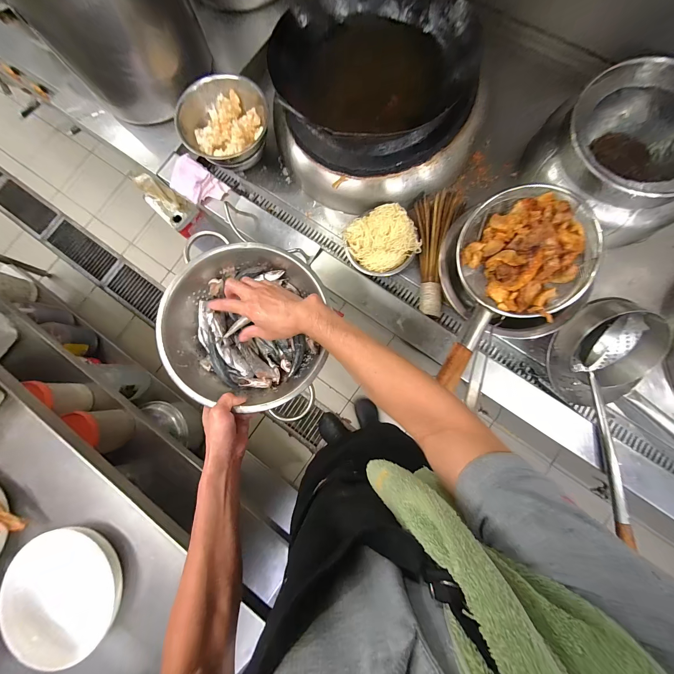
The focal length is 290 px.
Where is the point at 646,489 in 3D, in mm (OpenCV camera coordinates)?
(593, 292, 551)

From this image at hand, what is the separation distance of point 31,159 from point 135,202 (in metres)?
0.656

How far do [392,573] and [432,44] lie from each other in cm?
91.2

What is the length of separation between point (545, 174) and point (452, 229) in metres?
0.272

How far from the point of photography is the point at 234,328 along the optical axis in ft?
1.621

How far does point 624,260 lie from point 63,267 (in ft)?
7.420

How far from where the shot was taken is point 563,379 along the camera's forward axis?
0.632 metres

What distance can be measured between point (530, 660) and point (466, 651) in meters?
0.042

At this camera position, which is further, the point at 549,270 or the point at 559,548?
the point at 549,270

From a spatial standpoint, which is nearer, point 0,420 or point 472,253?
point 472,253

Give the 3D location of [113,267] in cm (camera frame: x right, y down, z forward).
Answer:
(-116.7, -36.5, 150.1)

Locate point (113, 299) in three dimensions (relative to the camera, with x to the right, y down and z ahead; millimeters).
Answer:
(-1137, -192, 1462)

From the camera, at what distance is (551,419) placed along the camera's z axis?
0.601 m

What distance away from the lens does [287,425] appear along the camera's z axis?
1.323 metres

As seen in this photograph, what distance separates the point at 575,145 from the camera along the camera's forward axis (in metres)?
0.563

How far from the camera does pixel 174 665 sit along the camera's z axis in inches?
11.82

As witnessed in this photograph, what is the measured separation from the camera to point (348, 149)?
0.643 m

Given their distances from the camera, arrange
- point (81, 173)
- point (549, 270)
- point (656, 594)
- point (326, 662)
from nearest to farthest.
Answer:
point (656, 594), point (326, 662), point (549, 270), point (81, 173)

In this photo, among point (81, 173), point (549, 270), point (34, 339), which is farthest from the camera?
point (81, 173)

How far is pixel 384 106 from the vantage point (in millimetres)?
614

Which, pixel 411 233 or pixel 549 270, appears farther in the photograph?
pixel 411 233

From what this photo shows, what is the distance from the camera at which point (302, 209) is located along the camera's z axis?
77.5 centimetres

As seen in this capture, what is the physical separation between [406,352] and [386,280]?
19.6 cm
